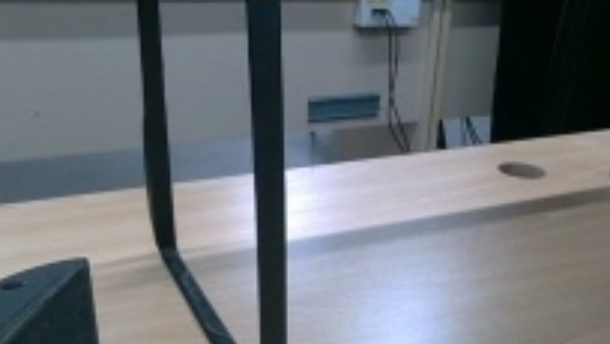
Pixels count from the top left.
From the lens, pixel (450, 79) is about 84.0 inches away.
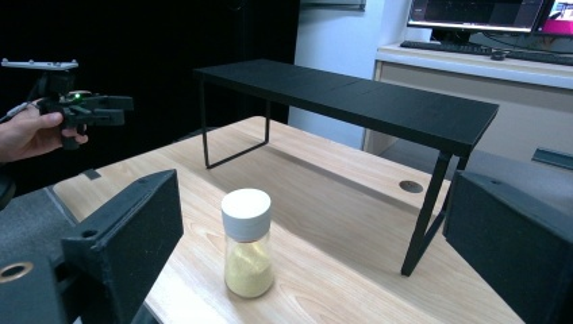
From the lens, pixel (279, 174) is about 27.3 inches away.
